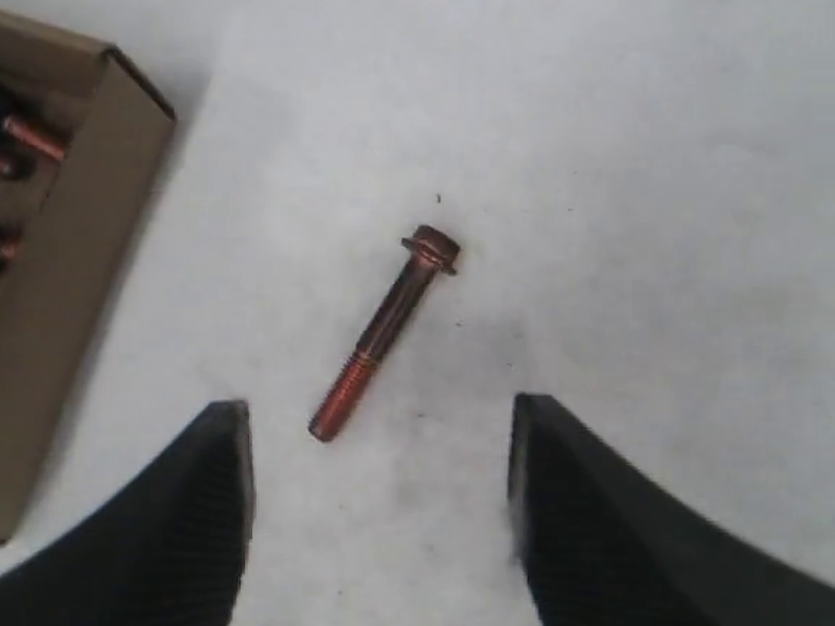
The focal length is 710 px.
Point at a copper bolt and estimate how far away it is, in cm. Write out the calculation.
Location: (384, 335)
Endpoints: (340, 431), (441, 232)
Size in pixels = √((441 − 340)² + (431 − 232)²) = 223 px
True size ≈ 7.2 cm
Depth = focal length × true size ÷ size in pixels = 710 × 7.2 ÷ 223 = 22.9 cm
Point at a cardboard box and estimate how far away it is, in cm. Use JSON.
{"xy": [39, 313], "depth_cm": 21.2}
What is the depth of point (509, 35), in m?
0.26
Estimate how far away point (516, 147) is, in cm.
25.3
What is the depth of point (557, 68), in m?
0.26
